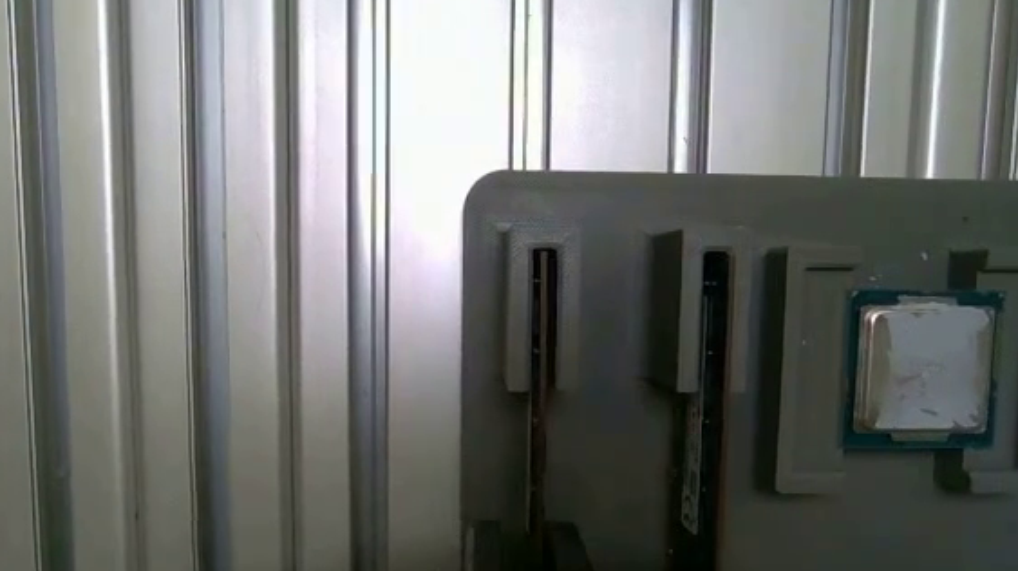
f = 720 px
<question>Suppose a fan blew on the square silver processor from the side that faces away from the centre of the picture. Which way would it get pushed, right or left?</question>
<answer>left</answer>
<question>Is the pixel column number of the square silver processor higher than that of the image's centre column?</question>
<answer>yes</answer>
